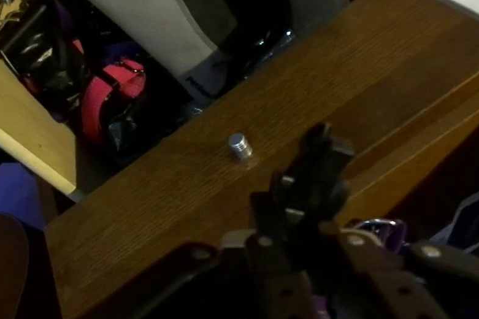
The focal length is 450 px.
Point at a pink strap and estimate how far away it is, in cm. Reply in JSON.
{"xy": [124, 70], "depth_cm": 46.6}
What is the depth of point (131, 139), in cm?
48.2
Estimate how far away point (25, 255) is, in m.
0.758
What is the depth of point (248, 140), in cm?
33.5
